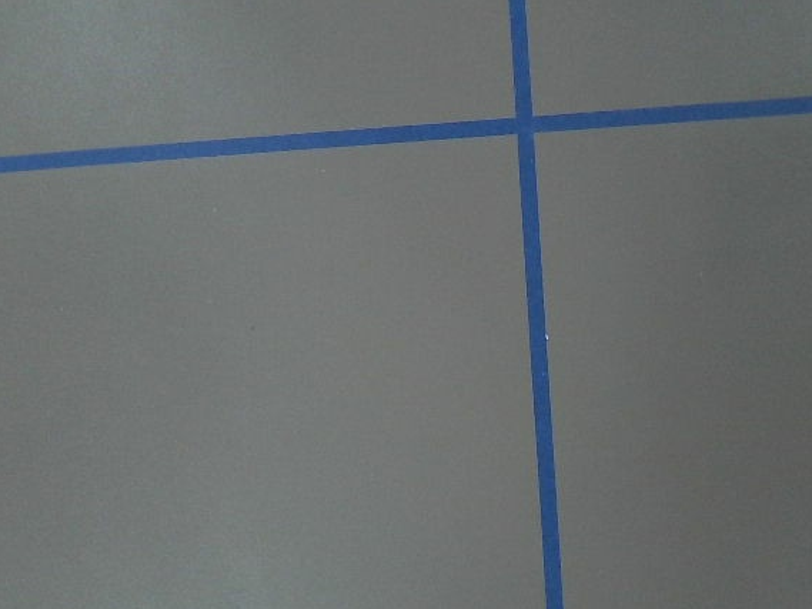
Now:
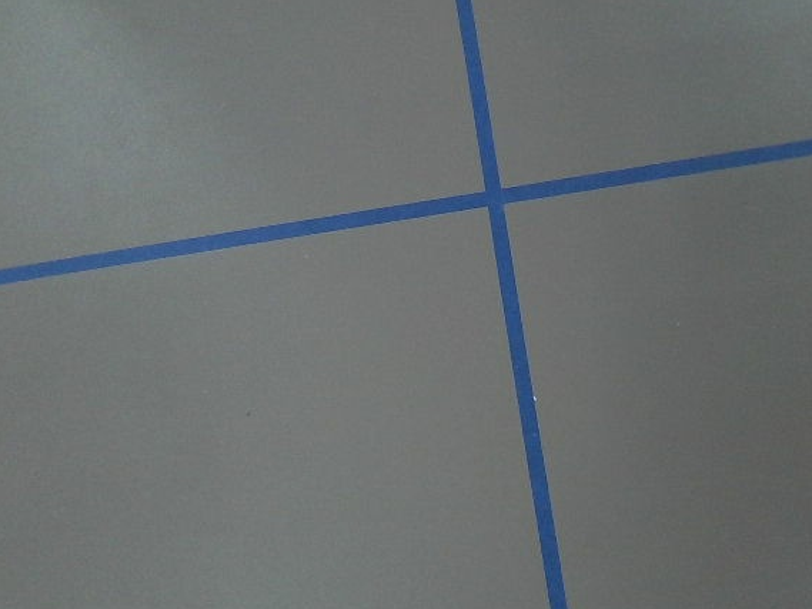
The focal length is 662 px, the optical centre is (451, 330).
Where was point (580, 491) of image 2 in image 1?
[583, 434]
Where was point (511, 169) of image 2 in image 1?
[545, 96]
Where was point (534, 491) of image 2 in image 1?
[537, 430]
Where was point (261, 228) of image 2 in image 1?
[278, 137]
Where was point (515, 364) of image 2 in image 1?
[530, 301]
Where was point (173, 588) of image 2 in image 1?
[165, 496]
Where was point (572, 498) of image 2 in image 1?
[575, 440]
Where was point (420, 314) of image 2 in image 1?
[437, 241]
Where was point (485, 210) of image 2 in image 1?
[514, 137]
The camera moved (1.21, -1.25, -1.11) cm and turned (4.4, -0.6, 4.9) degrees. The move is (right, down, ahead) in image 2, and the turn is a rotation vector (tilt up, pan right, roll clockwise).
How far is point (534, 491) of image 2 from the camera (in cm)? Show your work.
Same point in image 1: (537, 430)
Lens distortion: small
Corrected for the turn = (537, 430) rotated by (-4.4, 0.6, -4.9) degrees = (556, 475)
Shift in x = 556 - 534 = 22 px
Pixels from centre = 556 - 451 = 105 px
Depth = (focal length * move right - pixels from centre * move ahead) / shift = (662 * 1.21 - 105 * (-1.11)) / 22 = (801.02 - (-116.55)) / 22 = 917.57 / 22 = 41.7 cm
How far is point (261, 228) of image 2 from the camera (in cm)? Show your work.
Same point in image 1: (278, 137)
Lens distortion: small
Corrected for the turn = (278, 137) rotated by (-4.4, 0.6, -4.9) degrees = (275, 206)
Shift in y = 206 - 228 = -22 px
Pixels from centre = 206 - 330 = -124 px
Depth = (focal length * move down - pixels from centre * move ahead) / shift = (662 * (-1.25) - (-124) * (-1.11)) / (-22) = (-827.5 - 137.64) / (-22) = -965.14 / (-22) = 43.9 cm
